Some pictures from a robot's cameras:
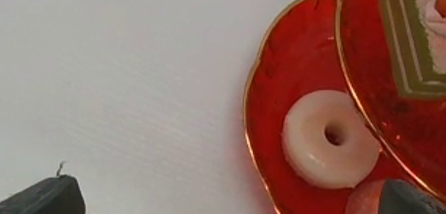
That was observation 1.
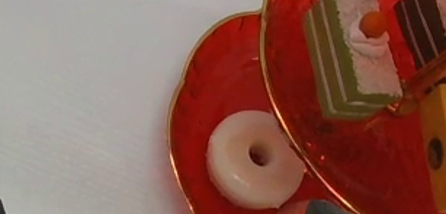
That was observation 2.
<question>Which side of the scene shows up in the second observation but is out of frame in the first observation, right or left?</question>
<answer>right</answer>
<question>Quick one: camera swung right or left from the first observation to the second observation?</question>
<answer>right</answer>
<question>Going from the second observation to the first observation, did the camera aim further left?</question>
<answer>yes</answer>
